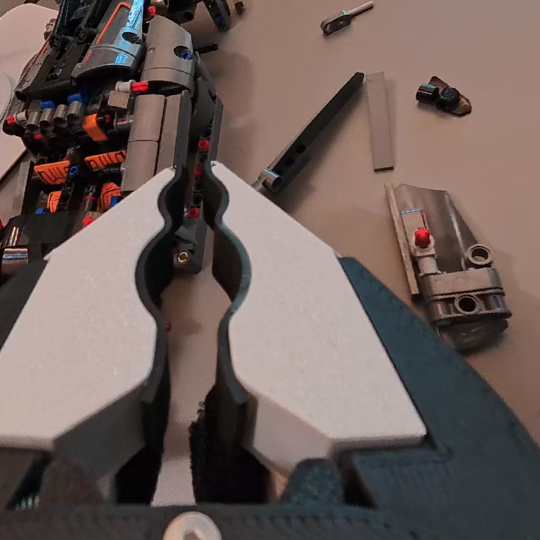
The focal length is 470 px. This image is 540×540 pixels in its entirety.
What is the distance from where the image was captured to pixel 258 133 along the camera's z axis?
237 millimetres

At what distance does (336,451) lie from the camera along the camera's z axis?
6.8 centimetres

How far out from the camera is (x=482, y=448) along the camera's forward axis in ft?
0.23

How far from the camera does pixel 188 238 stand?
202mm

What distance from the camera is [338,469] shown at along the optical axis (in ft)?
0.22

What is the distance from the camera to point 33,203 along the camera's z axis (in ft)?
0.82

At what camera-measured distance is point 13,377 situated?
6.8 centimetres

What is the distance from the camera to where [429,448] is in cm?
6.9

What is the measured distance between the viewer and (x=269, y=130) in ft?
0.78
